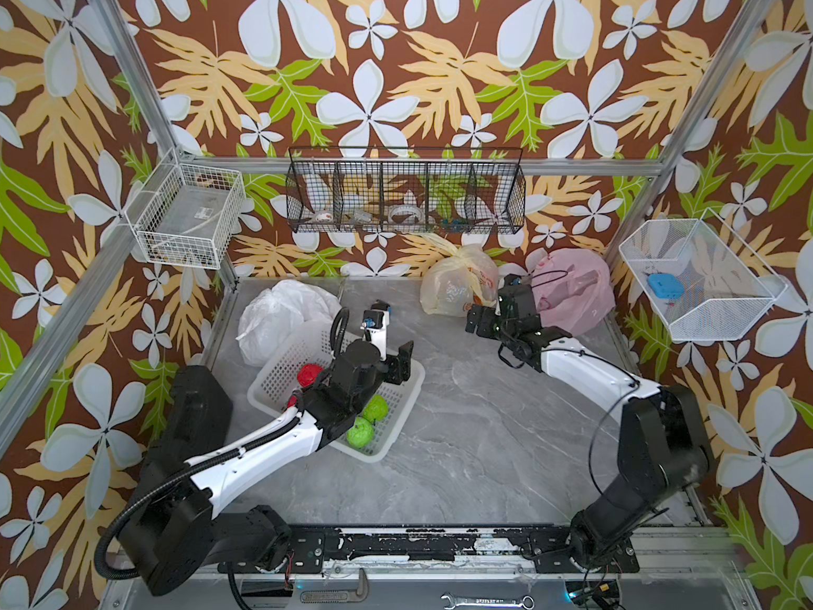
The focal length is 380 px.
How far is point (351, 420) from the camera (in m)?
0.61
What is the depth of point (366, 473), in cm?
85.7
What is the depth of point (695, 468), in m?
0.47
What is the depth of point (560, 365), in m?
0.61
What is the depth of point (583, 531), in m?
0.67
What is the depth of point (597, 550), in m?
0.65
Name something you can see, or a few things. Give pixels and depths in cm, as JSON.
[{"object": "black base rail", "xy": [537, 549], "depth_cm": 75.2}]
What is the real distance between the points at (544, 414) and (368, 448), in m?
0.43
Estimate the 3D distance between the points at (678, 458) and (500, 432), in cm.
46.2
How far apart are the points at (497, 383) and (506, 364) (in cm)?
25.0
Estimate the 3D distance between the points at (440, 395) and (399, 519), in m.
0.30
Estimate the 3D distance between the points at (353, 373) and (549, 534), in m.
0.55
